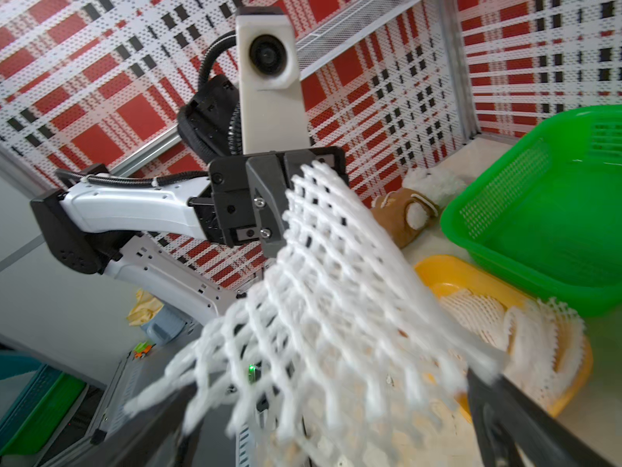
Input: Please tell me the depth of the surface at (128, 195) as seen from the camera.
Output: 13.1 in.
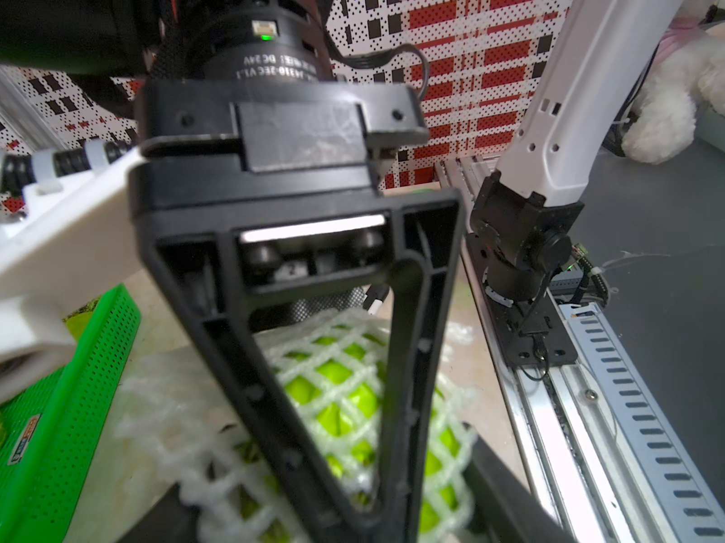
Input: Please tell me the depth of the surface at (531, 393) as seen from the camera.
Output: 12.8 in.
